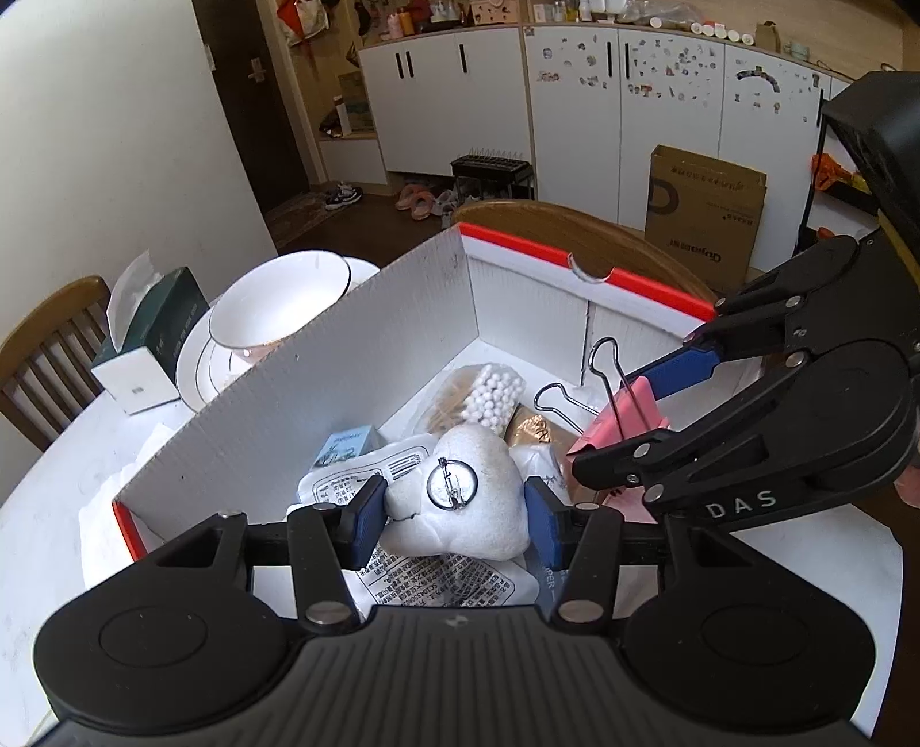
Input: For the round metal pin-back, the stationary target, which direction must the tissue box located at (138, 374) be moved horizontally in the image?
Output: Right.
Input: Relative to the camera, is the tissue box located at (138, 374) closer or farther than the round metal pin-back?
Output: Farther.
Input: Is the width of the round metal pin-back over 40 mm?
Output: No.
